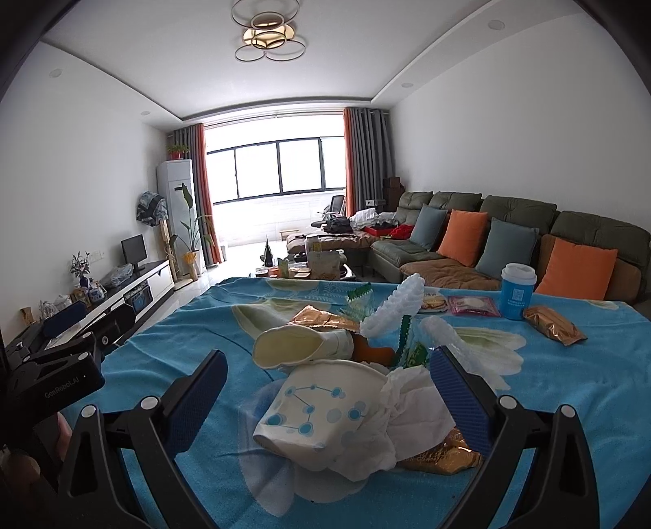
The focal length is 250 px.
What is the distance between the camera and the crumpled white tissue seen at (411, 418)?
Roughly 15 cm
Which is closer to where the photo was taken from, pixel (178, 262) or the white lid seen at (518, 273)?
The white lid seen at (518, 273)
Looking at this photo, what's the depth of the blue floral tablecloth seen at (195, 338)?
Roughly 33 cm
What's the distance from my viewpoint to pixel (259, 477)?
Roughly 14 cm
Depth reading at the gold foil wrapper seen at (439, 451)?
Roughly 14 cm
